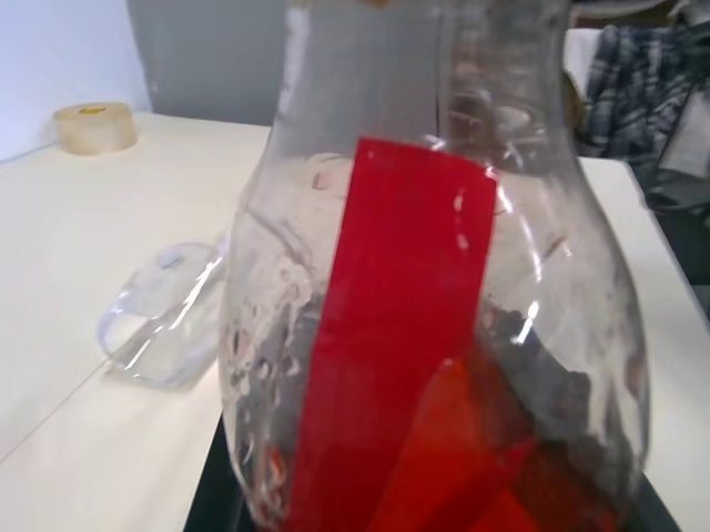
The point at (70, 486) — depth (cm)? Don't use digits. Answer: Twenty-three centimetres
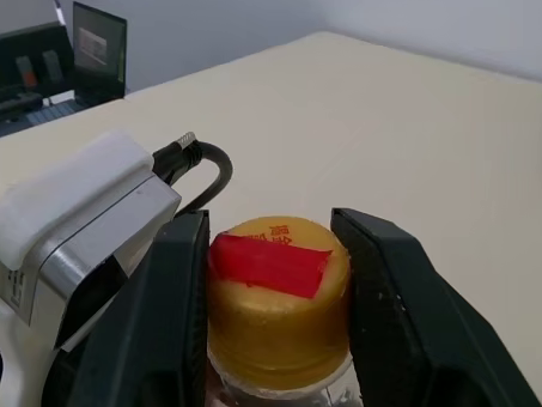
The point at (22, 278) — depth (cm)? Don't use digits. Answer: Ten centimetres
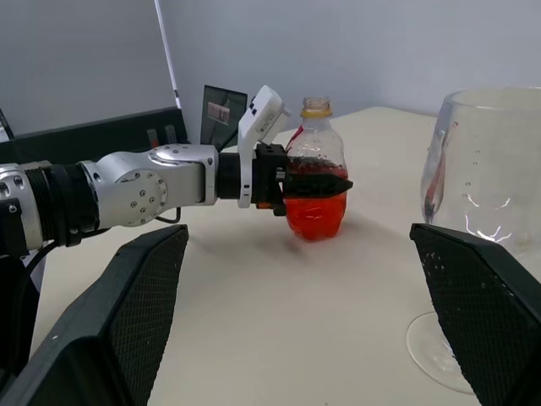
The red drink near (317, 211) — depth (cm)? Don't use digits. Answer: Thirty-five centimetres
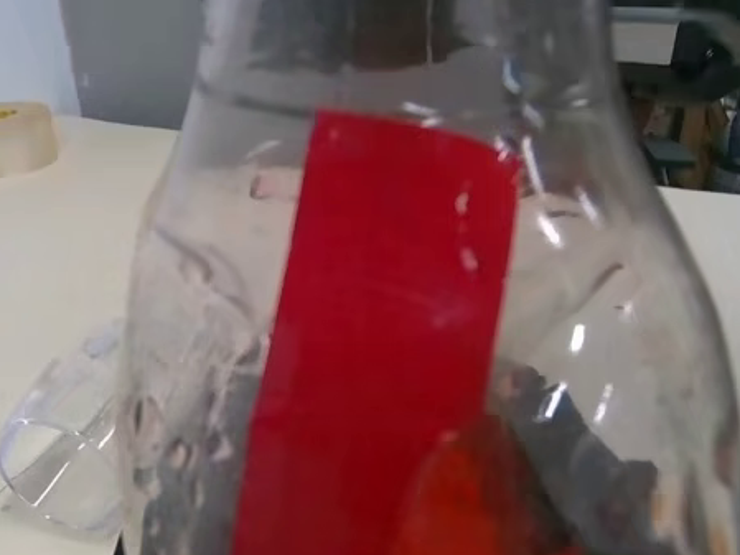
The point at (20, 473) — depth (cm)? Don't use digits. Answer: Twenty-eight centimetres
